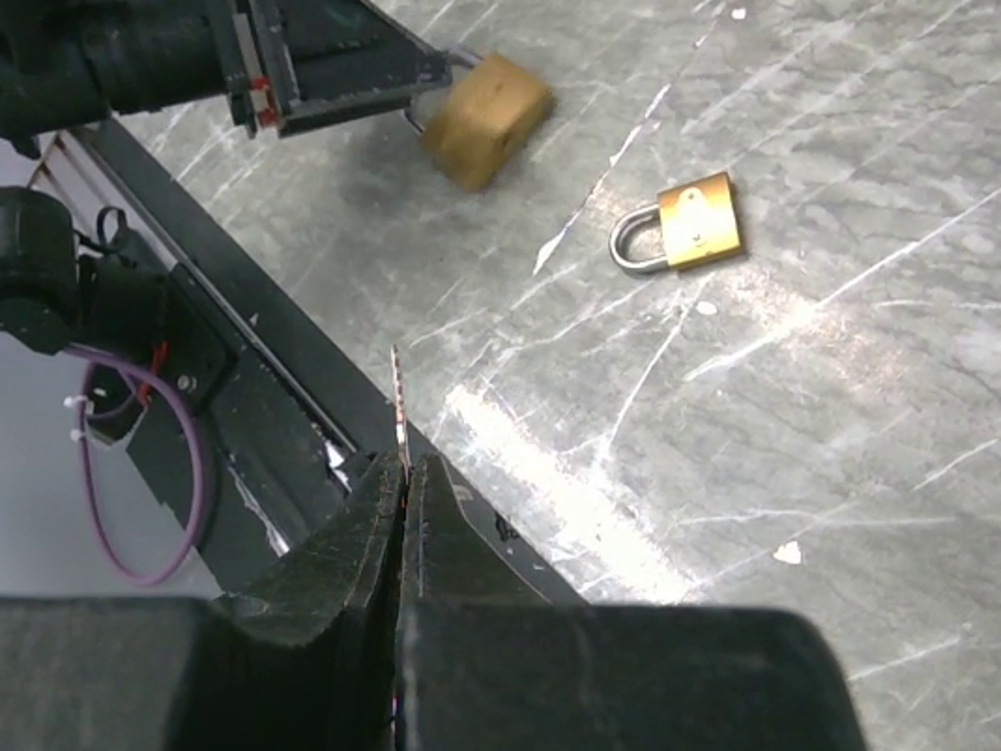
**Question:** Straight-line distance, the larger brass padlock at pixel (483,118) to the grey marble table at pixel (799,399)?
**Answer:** The straight-line distance between the larger brass padlock and the grey marble table is 8.3 inches.

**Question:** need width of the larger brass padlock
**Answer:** The breadth of the larger brass padlock is about 1.9 inches.

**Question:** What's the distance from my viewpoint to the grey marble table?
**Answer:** From the viewpoint of this photo, the grey marble table is 11.5 inches away.

